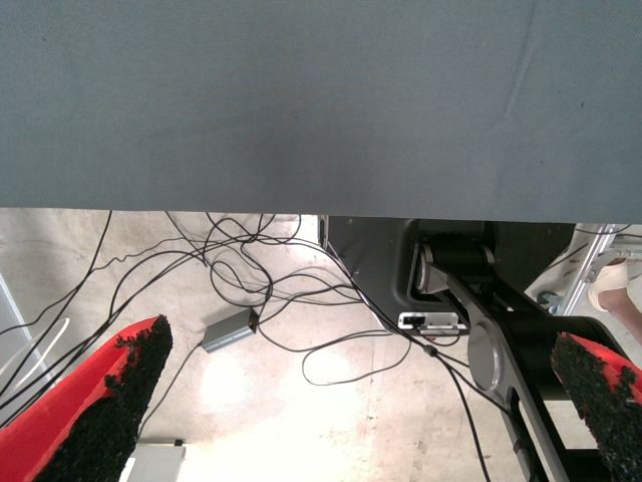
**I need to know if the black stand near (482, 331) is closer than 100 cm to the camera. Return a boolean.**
True

